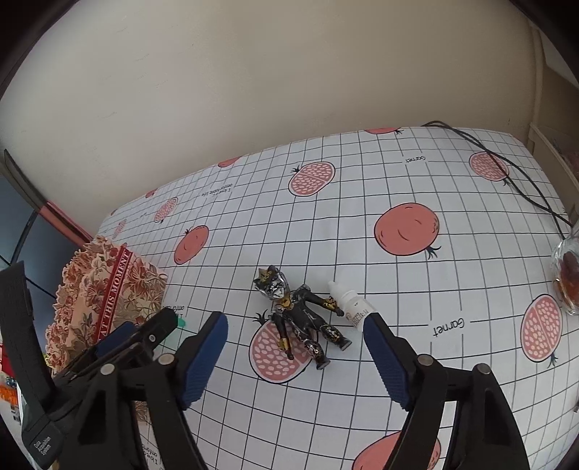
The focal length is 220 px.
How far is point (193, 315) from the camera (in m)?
0.242
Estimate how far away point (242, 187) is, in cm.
33.7
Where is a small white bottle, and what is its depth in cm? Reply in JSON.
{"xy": [354, 306], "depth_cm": 16.3}
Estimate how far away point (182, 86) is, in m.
0.315
